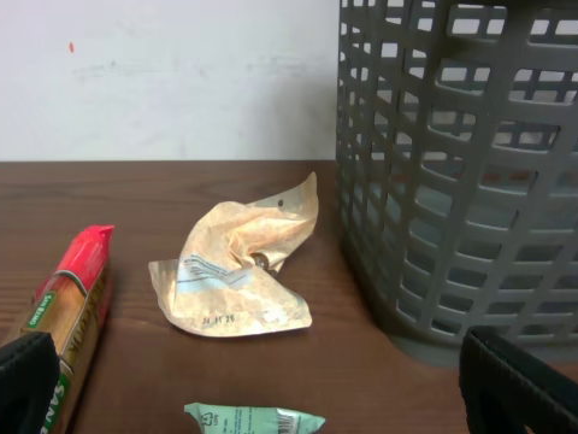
Prompt: How far does the arm still need to advance before the fingertips are even with the beige packet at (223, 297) in mm? Roughly is fine.
Response: Approximately 173 mm

Prompt: Please report the left/right offset of the beige packet from the gripper. (in mm) Roughly is fine.
Response: Left by 13 mm

